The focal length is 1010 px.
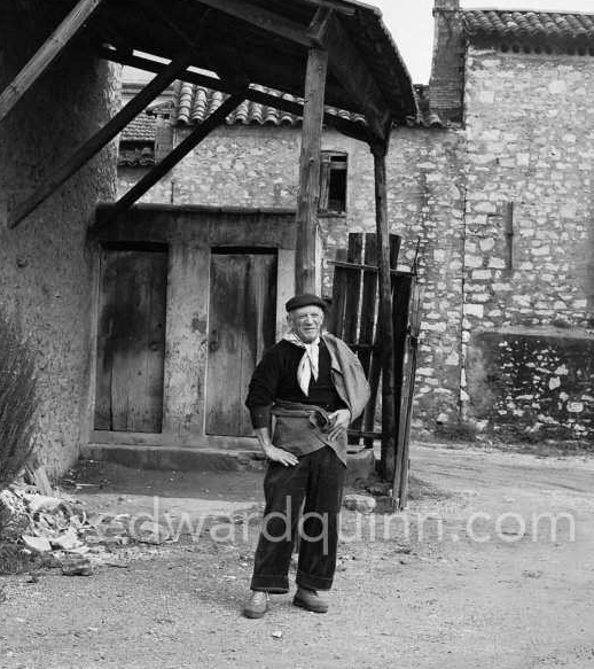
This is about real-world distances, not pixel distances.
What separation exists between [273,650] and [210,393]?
5.03 metres

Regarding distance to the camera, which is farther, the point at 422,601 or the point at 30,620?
the point at 422,601

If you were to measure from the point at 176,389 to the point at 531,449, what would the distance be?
23.5ft

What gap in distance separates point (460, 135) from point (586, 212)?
91.3 inches

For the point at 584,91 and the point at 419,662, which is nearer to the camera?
the point at 419,662

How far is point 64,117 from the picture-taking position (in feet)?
28.5

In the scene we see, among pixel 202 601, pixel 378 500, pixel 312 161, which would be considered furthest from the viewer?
pixel 378 500

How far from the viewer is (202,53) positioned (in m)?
8.09

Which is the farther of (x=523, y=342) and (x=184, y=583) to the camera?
(x=523, y=342)

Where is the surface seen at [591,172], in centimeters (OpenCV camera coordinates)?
(462, -254, 1592)

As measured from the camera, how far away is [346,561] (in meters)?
6.47

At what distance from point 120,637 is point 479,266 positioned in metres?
12.1

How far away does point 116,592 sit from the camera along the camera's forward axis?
529cm

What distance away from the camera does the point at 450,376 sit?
1570 centimetres

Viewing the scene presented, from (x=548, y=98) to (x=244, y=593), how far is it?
12.4 meters

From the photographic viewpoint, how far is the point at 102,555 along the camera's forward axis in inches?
237

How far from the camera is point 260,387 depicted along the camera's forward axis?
523 centimetres

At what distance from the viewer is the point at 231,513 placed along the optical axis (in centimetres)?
747

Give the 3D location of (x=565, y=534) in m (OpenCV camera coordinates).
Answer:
(2.07, 1.53, 7.78)

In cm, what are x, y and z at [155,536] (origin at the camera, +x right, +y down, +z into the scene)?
(-92, 130, 656)

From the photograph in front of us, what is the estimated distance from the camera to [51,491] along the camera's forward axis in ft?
24.1

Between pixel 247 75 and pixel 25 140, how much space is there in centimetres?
204

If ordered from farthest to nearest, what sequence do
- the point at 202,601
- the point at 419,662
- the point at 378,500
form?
the point at 378,500, the point at 202,601, the point at 419,662
